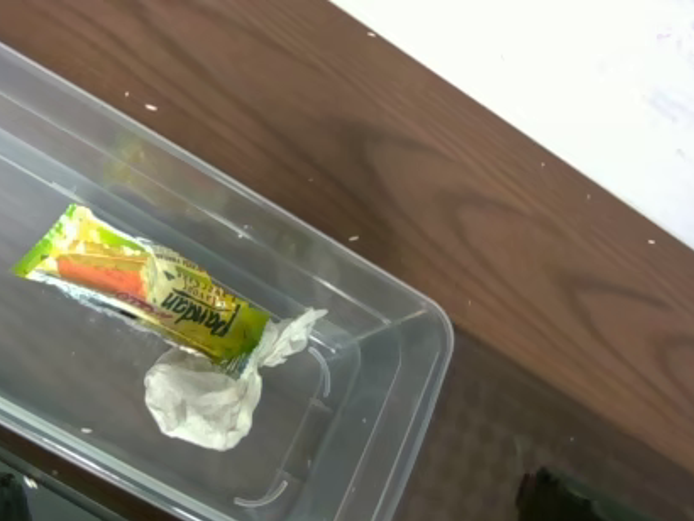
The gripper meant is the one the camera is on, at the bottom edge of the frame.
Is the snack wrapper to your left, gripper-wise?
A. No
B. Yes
B.

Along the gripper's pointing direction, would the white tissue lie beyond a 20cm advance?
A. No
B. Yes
A.

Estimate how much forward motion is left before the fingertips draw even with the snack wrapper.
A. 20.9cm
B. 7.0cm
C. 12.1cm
A.

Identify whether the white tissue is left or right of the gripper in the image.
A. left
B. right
A.

